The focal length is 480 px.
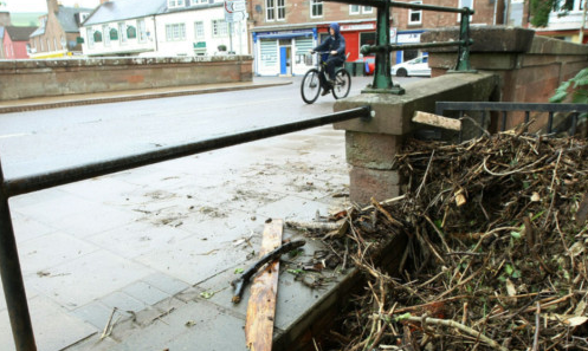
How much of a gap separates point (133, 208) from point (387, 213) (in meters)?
1.96

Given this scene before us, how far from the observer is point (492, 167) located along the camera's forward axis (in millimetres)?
2729

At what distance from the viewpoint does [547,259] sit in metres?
2.18

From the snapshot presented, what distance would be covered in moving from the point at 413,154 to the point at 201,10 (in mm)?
47847

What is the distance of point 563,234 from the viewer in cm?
219

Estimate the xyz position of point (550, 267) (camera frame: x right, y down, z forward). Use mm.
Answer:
(1124, 405, 2127)

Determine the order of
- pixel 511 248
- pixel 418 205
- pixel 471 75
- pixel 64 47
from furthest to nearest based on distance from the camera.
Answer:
pixel 64 47 > pixel 471 75 > pixel 418 205 > pixel 511 248

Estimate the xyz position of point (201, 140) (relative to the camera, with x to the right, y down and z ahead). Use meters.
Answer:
(-0.36, -0.14, 1.88)

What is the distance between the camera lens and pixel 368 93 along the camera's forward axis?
3050 millimetres

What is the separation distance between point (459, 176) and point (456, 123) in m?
0.37

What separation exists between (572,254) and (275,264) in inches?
52.5

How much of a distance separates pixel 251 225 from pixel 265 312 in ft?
3.90

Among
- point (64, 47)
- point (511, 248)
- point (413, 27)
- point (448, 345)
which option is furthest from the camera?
point (64, 47)

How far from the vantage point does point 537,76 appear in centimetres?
625

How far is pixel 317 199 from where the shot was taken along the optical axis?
12.1 feet

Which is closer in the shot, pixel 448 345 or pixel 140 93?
pixel 448 345

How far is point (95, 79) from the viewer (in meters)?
15.8

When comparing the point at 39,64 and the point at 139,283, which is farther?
the point at 39,64

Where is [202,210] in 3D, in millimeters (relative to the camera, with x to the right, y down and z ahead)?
(-661, 258, 3500)

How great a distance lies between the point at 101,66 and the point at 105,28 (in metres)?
47.9

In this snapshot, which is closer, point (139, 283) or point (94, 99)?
point (139, 283)

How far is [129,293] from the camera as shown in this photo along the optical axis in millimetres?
2275

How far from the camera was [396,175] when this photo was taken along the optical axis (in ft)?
9.75
